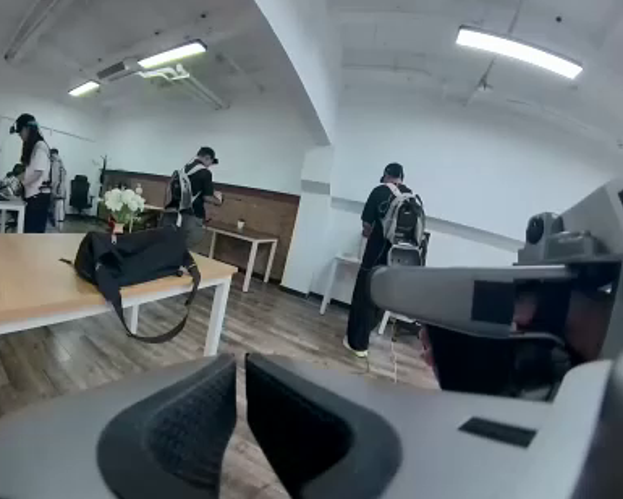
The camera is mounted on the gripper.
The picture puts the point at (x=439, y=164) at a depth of 10.1 feet.
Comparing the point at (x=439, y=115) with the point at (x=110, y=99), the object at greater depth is the point at (x=110, y=99).
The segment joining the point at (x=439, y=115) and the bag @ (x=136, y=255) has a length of 12.3 feet.
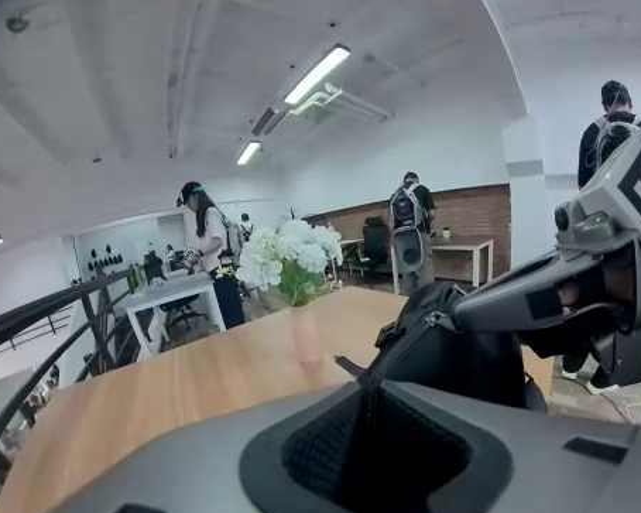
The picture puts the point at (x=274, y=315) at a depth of 2.4 feet.
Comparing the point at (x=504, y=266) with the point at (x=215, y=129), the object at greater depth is the point at (x=215, y=129).
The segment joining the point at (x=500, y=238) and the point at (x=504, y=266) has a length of 1.2 feet.
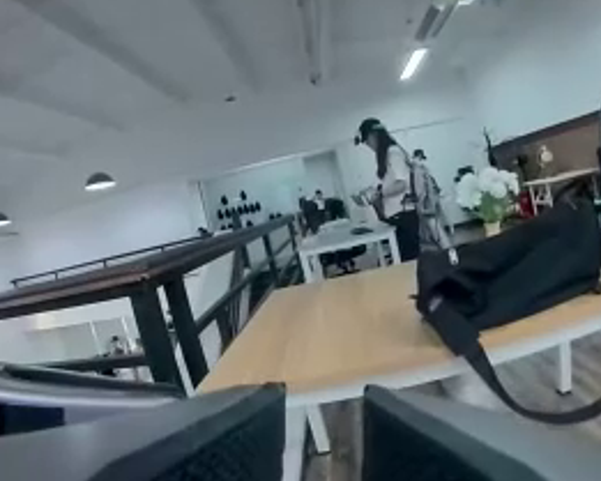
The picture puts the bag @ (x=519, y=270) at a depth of 1.9 feet.
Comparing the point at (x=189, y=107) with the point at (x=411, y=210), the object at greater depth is the point at (x=189, y=107).
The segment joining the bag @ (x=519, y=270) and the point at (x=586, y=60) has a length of 13.4 feet.
